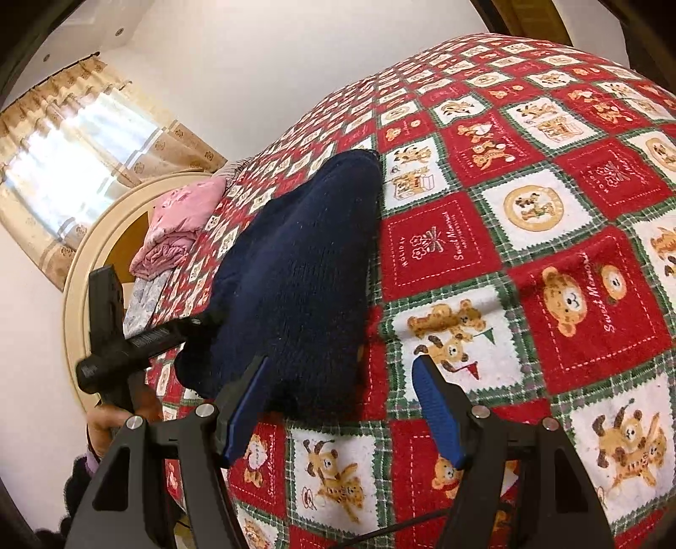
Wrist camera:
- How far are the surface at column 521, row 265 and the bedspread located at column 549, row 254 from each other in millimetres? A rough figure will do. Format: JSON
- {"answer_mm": 23}
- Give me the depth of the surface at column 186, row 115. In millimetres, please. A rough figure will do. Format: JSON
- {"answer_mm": 1543}
